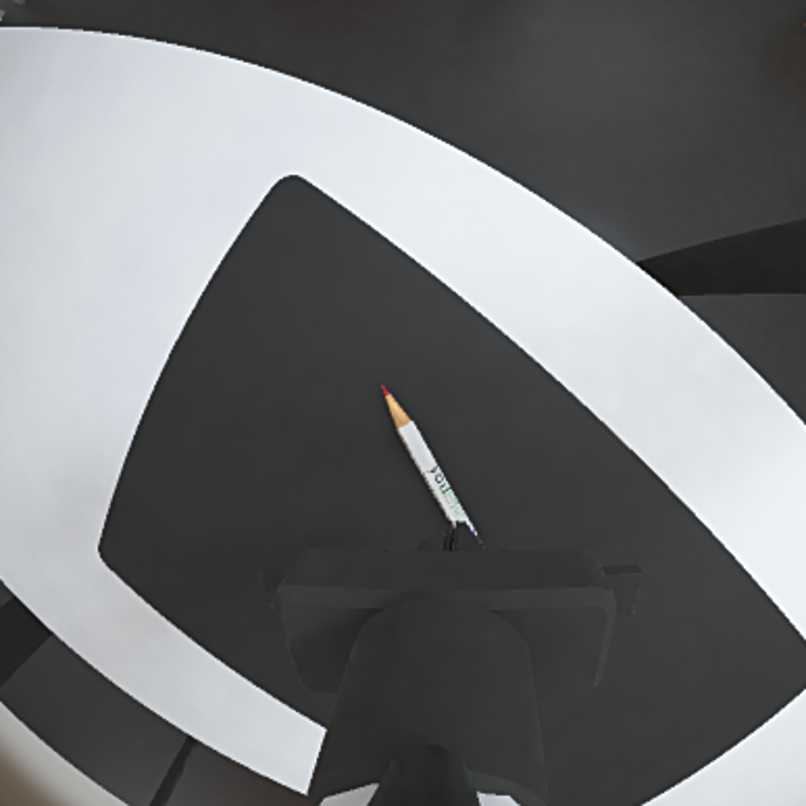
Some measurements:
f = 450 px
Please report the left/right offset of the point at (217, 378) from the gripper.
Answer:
left: 0.143 m
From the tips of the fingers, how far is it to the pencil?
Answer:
0.066 m
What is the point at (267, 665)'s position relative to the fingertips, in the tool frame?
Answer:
left: 0.154 m; down: 0.167 m; forward: 0.071 m
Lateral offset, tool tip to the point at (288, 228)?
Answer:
left: 0.092 m
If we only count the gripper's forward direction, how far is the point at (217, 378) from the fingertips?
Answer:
0.074 m
